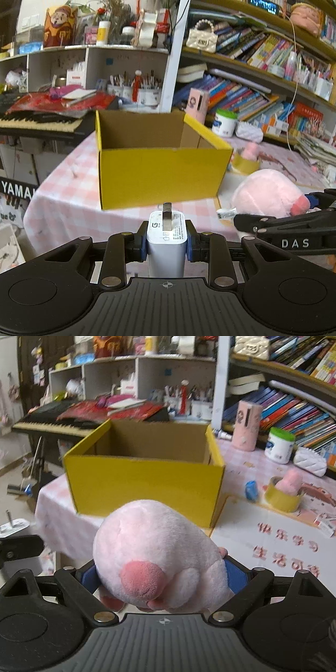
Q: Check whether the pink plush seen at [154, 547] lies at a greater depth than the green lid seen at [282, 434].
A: no
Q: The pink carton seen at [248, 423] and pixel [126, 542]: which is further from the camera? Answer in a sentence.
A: Of the pink carton seen at [248, 423] and pixel [126, 542], the more remote from the camera is the pink carton seen at [248, 423].
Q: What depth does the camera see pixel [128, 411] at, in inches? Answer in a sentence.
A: Pixel [128, 411] sits 27.9 inches from the camera.
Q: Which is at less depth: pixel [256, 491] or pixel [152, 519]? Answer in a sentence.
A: Of pixel [256, 491] and pixel [152, 519], the shallower in depth is pixel [152, 519].
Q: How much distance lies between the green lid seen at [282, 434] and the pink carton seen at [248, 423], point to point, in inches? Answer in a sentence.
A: A straight line from the green lid seen at [282, 434] to the pink carton seen at [248, 423] would be 4.7 inches long.
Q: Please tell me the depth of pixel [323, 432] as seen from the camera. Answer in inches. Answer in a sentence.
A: Seen from the camera, pixel [323, 432] lies at a depth of 22.3 inches.
